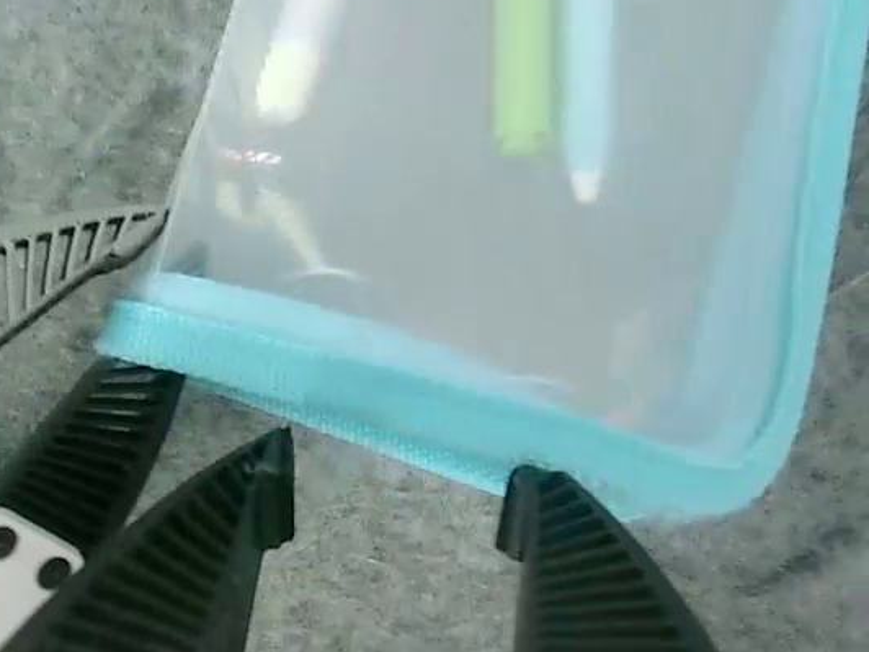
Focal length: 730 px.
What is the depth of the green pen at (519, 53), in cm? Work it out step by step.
True size ~ 1.7 cm
Edges: (494, 53), (552, 53)
Apparent size = 552 - 494 = 58 px
Depth = focal length * true size / apparent size = 730 * 1.7 / 58 = 21.4 cm
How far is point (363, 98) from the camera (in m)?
0.217
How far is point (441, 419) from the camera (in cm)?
14.1
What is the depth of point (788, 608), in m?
0.257
